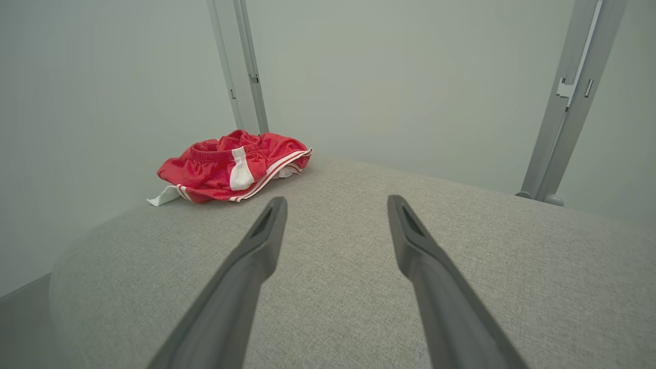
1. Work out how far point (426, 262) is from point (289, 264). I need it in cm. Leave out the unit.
21.4
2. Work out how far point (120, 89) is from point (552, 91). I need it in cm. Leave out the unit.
103.5
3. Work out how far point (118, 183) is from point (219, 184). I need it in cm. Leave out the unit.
52.4
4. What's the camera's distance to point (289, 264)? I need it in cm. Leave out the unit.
26.9
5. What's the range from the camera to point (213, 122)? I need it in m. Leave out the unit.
0.874
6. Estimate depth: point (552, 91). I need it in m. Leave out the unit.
0.494
